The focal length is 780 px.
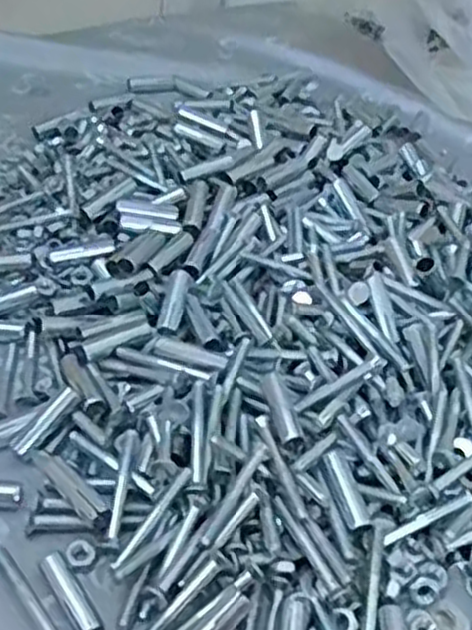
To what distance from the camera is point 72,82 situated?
0.672 m

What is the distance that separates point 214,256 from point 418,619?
0.779 ft

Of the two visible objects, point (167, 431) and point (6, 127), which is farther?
point (6, 127)

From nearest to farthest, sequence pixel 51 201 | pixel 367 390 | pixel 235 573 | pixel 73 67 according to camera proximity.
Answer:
1. pixel 235 573
2. pixel 367 390
3. pixel 51 201
4. pixel 73 67

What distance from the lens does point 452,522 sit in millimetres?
357

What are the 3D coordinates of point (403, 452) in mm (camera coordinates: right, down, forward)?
(82, 68, 384)

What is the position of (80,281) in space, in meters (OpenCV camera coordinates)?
(-0.092, -0.020, 0.458)

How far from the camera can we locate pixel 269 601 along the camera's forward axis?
1.082ft

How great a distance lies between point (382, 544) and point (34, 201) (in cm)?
31.0

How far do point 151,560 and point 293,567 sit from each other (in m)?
0.062

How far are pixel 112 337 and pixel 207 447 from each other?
89 mm

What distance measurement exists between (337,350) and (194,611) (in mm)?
163

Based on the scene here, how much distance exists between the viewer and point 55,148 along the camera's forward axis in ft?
1.856

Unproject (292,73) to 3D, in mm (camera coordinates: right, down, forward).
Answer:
(52, -222, 716)

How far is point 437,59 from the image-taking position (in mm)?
739

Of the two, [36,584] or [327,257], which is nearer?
[36,584]

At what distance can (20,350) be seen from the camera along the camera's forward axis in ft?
1.379

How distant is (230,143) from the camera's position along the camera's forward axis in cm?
58.2

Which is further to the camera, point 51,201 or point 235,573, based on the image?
point 51,201

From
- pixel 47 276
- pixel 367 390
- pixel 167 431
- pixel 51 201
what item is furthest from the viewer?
pixel 51 201

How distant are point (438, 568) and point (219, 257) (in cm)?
21.8

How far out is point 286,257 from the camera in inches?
18.60

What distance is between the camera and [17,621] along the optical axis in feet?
1.011
